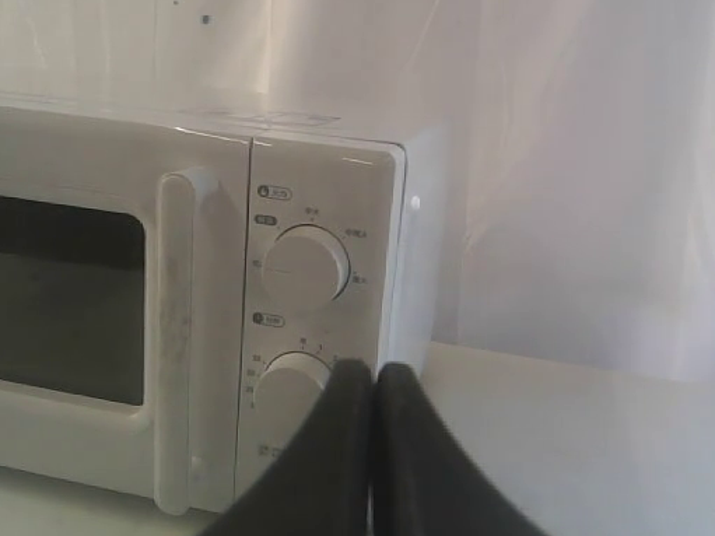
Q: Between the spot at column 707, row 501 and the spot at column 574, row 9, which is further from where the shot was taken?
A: spot at column 574, row 9
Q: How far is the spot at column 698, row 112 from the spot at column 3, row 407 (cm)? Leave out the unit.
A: 67.0
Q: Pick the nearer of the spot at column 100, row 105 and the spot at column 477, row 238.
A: spot at column 100, row 105
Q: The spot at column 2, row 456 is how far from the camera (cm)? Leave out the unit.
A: 47.4
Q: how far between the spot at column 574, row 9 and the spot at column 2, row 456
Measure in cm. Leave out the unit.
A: 64.0
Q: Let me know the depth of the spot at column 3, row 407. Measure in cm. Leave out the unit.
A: 46.3
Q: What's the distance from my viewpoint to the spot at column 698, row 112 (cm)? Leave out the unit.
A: 69.4
